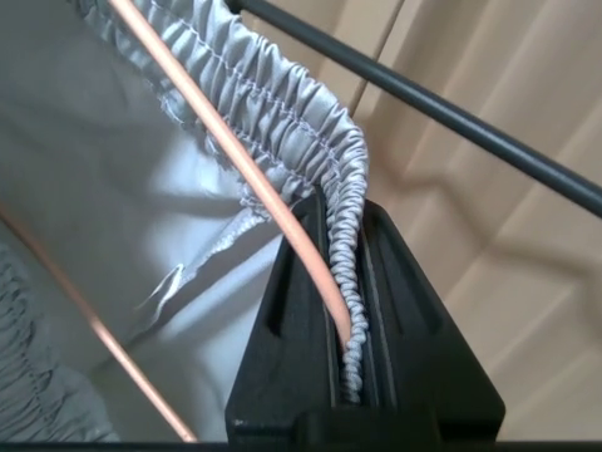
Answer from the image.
Input: Depth of the spot at pixel 565,291 from the viewer in centimetres? No need to be exact. Number only.
Output: 50
Input: How far away from the viewer does the spot at pixel 509,72 sit in centimetres? No need to be exact. Number only.
Output: 46
Input: How far apart are the spot at pixel 554,275 and the spot at pixel 448,83 in real space, point to point in centimetres? No need to be exact. Number only.
Output: 27
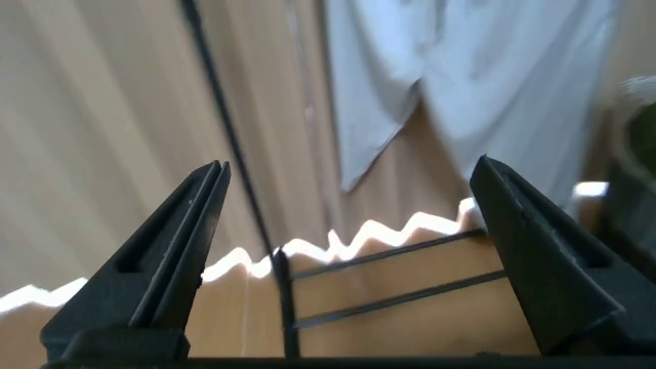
Input: Depth of the spot at pixel 272,182 from the viewer in centimetres? No need to be exact. Number only.
Output: 90
Input: How far away from the viewer does the spot at pixel 314,204 sit in centimetres? No need to be exact. Number only.
Output: 91
Input: How far apart are the spot at pixel 444,38 and the spot at pixel 219,343 in real space, point to point in centimetres? No need to be exact. Number only.
Output: 85
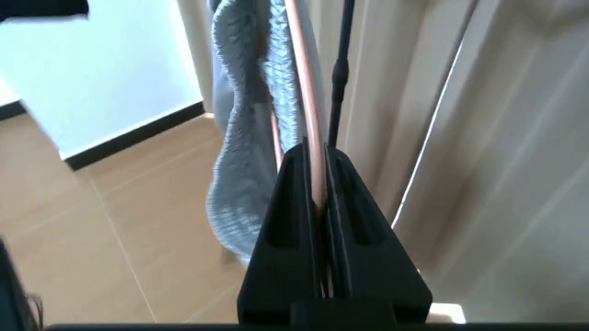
Input: Depth of the spot at pixel 14,300 from the viewer in centimetres? No need to be exact. Number only.
Output: 36
Input: How far away from the viewer does the spot at pixel 95,314 sit in centimetres? No need to be exact. Number only.
Output: 112
Input: How far apart are the spot at pixel 15,297 and the spot at pixel 95,314 in real space, point to point in centimetres? No need to be exact. Number only.
Output: 94
